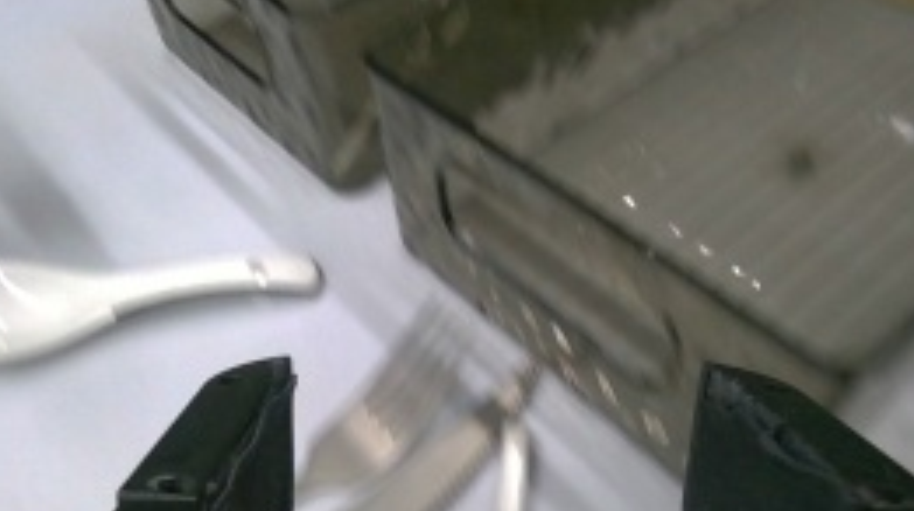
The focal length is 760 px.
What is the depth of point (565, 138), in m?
0.295
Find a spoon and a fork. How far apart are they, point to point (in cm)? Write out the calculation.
Spoon: pixel (1, 313), depth ≈ 25.9 cm
Fork: pixel (362, 442), depth ≈ 22.4 cm
Difference in the image plane ≈ 13.2 cm
Depth difference = 25.9 - 22.4 = 3.5 cm
Distance = √(difference in the image plane² + depth difference²) = √(13.2² + 3.5²) = 13.7 cm
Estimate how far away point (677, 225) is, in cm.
26.2
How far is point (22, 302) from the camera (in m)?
0.261
